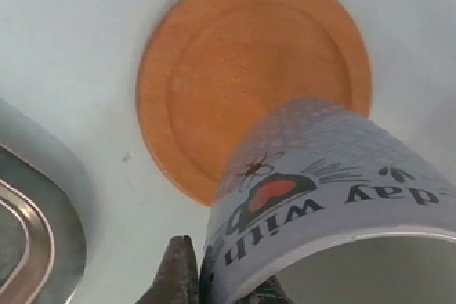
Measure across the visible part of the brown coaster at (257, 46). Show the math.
Actual span ≈ 8.7 cm
Edge pixels: (141, 130), (347, 14)
Span in the image = √((347 - 141)² + (130 - 14)²) = 236 px
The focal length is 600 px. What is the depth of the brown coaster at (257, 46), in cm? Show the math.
Distance from the camera = focal length · actual span / span in the image = 600 · 8.7 / 236 = 22.1 cm
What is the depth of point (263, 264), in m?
0.105
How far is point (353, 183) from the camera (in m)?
0.114
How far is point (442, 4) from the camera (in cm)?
23.4
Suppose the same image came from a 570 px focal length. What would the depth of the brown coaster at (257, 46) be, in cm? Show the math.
Distance from the camera = focal length · actual span / span in the image = 570 · 8.7 / 236 = 21.0 cm
